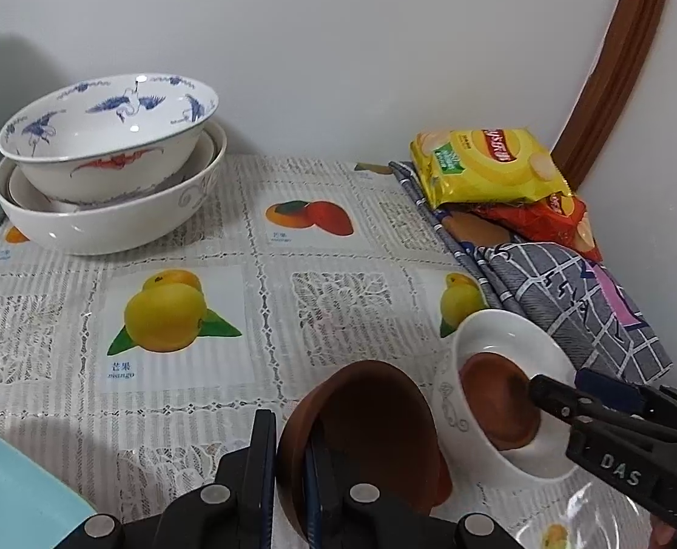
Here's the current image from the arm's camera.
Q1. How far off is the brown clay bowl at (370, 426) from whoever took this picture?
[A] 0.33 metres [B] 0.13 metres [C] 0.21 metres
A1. [B]

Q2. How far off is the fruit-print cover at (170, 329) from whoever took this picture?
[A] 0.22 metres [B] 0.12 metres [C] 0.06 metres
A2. [A]

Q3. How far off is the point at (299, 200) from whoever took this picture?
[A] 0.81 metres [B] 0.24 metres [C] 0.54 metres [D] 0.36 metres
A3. [D]

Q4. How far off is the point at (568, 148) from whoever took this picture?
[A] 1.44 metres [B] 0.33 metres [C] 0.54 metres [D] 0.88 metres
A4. [C]

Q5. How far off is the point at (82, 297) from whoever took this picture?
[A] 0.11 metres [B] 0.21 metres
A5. [B]

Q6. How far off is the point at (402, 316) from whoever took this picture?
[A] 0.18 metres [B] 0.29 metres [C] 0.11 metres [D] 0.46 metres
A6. [B]

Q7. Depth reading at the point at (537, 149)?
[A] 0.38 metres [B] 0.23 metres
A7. [A]

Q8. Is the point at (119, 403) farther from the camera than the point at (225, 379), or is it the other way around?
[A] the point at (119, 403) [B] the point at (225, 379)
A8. [B]

